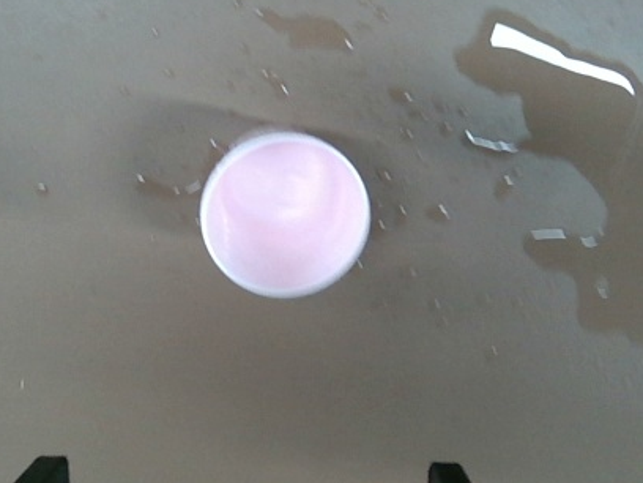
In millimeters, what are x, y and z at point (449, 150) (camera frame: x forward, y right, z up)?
(365, 75, 53)

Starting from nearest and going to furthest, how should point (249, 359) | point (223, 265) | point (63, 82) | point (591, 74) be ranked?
point (223, 265)
point (63, 82)
point (591, 74)
point (249, 359)

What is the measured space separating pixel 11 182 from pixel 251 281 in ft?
0.522

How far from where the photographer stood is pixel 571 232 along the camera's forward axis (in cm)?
39.5

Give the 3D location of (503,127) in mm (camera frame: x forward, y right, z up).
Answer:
(364, 106, 66)

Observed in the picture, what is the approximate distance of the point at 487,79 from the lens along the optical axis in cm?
35.3

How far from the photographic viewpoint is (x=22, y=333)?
37.0 centimetres

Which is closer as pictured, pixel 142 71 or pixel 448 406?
pixel 142 71

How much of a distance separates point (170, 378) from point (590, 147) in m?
0.298

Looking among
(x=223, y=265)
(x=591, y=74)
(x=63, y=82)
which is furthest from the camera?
(x=591, y=74)

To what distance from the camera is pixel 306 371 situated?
0.406 m

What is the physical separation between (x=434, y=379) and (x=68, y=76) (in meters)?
0.298

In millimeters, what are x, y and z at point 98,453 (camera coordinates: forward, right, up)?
(407, -154, -146)

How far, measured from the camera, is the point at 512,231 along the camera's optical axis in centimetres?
38.9

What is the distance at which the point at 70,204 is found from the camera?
1.134 feet

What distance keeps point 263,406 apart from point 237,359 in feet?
0.137

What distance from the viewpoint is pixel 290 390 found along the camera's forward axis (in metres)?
0.410

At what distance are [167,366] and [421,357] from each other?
6.66 inches

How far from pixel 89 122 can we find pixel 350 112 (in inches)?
5.72

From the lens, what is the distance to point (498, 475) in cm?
46.1

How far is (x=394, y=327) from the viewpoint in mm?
403

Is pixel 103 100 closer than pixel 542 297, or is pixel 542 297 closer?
pixel 103 100

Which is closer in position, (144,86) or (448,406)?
(144,86)
